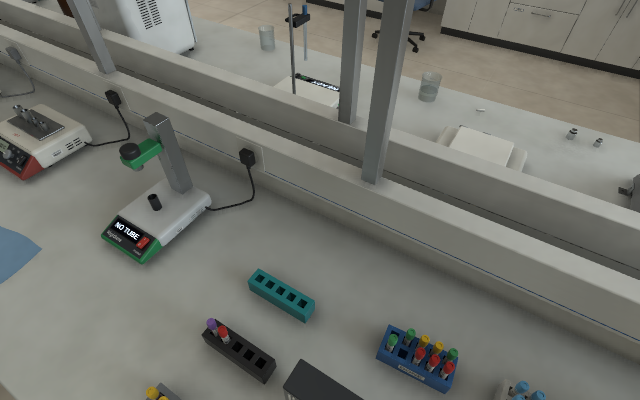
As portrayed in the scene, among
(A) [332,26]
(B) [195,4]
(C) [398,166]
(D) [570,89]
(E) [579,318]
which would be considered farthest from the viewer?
(B) [195,4]

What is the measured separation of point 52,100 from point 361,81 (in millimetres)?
1186

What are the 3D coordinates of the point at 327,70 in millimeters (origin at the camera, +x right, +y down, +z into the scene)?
(32, -552, 1514)

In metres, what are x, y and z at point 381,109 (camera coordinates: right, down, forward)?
(0.108, -0.159, 0.625)

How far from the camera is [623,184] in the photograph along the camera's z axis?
1.053 meters

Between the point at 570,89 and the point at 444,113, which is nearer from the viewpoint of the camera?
the point at 444,113

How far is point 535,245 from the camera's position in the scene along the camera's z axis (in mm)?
652

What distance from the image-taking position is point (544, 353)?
71.6cm

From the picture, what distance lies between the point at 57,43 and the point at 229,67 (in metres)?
0.696

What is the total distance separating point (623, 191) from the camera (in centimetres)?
102.9

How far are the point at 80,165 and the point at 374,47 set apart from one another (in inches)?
130.25

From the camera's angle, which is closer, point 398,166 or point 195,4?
point 398,166

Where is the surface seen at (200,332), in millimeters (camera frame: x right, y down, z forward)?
(-249, 276, 738)

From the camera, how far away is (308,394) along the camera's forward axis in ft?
1.693

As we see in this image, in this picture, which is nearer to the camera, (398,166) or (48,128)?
(398,166)

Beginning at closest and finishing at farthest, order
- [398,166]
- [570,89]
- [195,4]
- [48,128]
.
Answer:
[398,166]
[48,128]
[570,89]
[195,4]

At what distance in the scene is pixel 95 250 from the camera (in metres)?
0.875

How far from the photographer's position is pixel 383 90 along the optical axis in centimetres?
59.9

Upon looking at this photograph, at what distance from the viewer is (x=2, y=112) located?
4.192 ft

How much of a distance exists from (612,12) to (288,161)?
375.8cm

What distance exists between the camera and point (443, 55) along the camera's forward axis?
11.878 feet

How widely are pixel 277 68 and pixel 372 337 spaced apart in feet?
3.916

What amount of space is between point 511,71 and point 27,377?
155.56 inches
